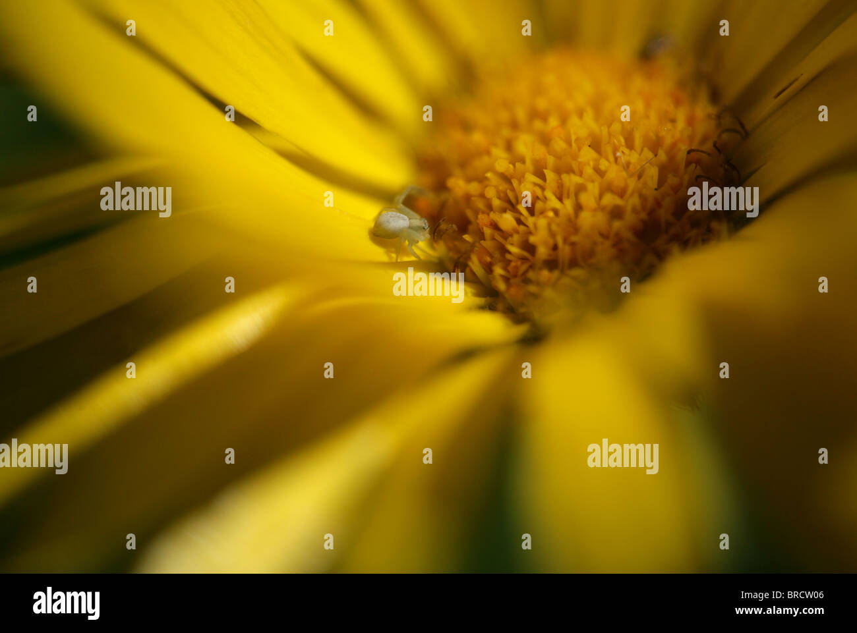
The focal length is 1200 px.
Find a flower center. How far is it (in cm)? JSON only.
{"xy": [571, 181], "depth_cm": 7.8}
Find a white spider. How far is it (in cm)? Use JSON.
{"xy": [401, 224], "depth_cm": 8.2}
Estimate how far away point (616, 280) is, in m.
0.076
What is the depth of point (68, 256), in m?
0.079
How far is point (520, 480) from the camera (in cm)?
6.9
